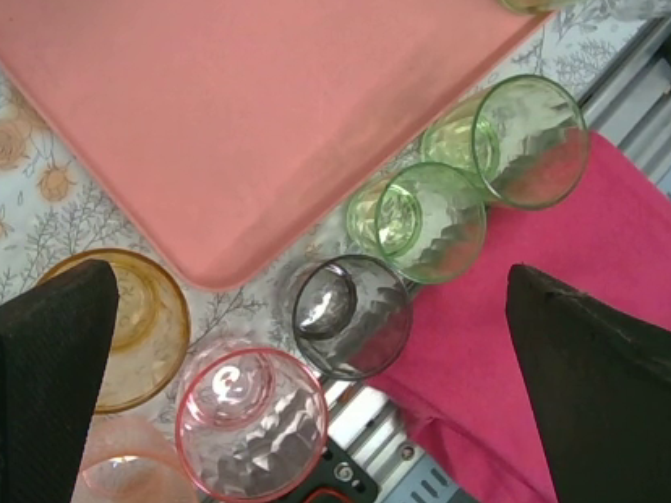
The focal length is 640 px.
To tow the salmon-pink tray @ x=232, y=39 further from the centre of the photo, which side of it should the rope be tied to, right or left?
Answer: left
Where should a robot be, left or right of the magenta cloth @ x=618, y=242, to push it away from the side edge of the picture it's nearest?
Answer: right
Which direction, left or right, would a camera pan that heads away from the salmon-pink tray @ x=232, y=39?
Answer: right
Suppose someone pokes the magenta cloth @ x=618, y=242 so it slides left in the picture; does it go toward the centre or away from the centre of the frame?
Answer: toward the centre
